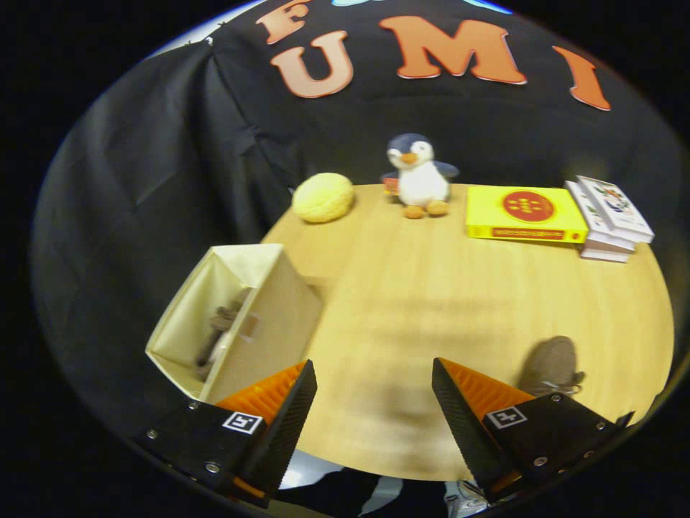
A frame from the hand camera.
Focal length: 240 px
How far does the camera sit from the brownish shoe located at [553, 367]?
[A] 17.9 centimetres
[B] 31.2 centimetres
A

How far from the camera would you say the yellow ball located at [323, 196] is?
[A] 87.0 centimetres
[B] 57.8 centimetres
B

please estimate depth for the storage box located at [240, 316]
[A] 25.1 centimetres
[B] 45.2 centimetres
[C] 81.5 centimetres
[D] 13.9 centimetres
A

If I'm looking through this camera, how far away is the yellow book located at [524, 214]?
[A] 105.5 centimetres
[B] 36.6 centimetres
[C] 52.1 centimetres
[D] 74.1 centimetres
B

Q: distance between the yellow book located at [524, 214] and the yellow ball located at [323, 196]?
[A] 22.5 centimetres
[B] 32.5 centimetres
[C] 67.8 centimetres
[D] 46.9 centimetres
D

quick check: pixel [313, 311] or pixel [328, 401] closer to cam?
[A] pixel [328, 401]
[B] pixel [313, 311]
A

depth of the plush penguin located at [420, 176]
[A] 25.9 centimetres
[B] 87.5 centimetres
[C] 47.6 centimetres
C

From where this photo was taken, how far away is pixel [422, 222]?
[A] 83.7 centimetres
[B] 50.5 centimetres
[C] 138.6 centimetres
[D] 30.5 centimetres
B

